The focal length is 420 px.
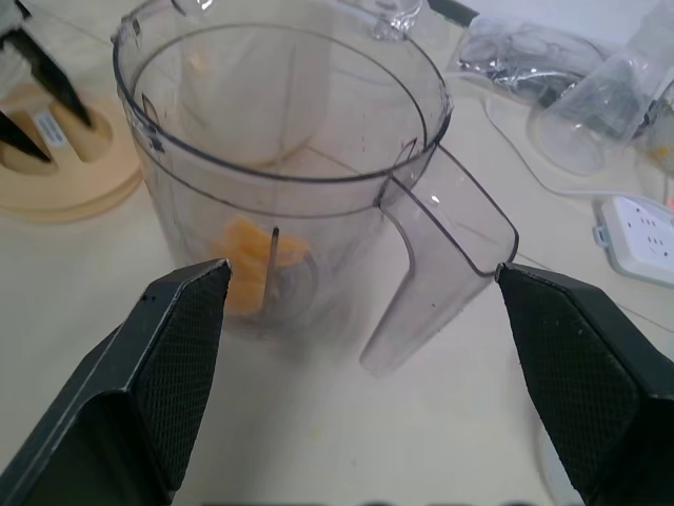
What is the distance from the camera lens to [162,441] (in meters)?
0.063

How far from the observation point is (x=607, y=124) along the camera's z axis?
476mm

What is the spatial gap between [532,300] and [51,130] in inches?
13.42

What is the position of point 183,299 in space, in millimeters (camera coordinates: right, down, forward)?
(-26, 8, 71)

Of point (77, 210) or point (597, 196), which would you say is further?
point (597, 196)

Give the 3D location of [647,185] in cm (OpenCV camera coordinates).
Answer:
(34.9, -7.5, 45.6)

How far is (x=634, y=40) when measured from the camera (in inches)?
15.55

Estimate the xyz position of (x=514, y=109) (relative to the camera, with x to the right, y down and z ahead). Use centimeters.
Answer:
(22.0, -17.3, 49.9)

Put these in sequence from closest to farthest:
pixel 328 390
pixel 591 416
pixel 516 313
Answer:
pixel 591 416
pixel 516 313
pixel 328 390

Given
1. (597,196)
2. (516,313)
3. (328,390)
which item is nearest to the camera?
(516,313)

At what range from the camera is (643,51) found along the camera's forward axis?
0.394 m

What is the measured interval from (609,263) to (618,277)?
0.053 feet

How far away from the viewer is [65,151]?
11.64 inches

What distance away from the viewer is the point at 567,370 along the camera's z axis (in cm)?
7.1

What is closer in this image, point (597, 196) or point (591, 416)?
point (591, 416)

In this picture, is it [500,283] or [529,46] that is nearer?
[500,283]

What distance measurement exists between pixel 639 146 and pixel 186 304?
58.7 cm

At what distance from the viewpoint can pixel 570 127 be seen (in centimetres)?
47.9

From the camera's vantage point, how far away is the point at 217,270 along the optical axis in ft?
0.305

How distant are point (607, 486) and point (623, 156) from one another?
535 millimetres

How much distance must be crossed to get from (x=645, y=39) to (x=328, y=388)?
434mm

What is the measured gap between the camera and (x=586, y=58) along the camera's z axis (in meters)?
0.511
